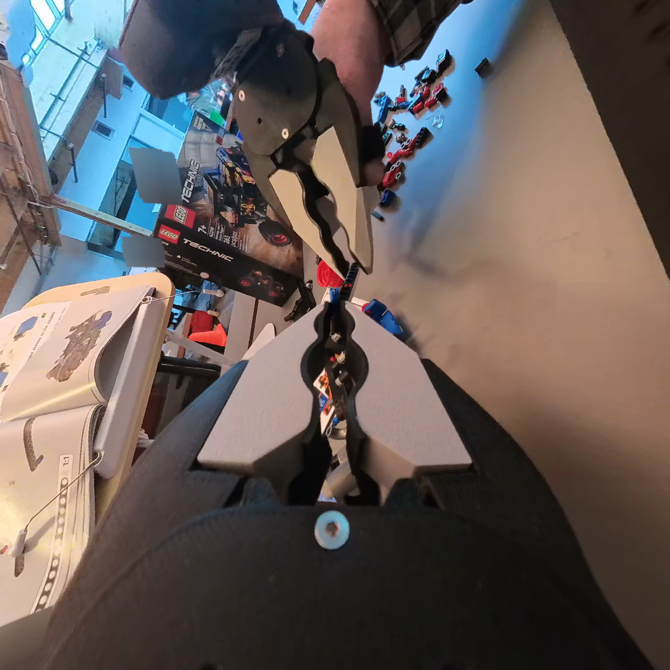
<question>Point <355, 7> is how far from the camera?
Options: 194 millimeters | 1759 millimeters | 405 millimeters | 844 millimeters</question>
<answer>194 millimeters</answer>
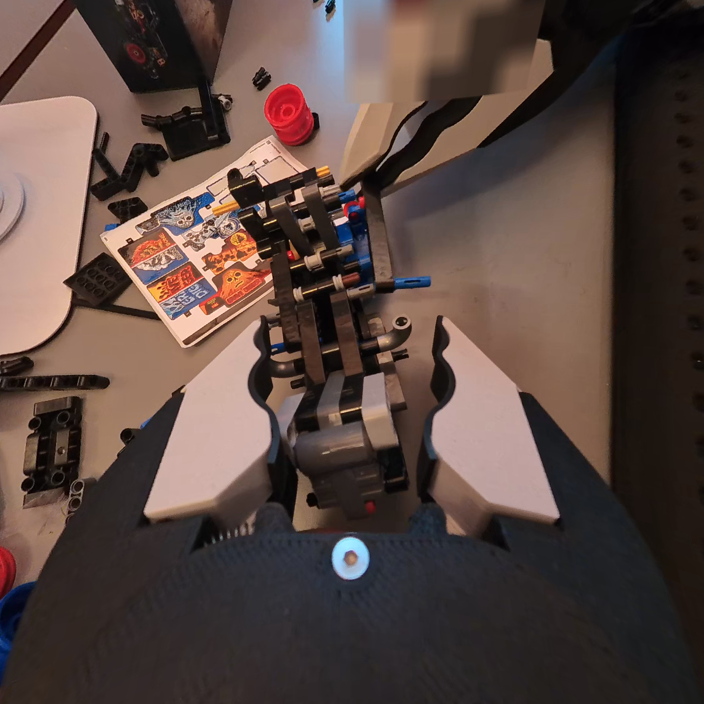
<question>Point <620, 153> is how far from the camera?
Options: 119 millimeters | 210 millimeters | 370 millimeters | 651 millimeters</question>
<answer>210 millimeters</answer>
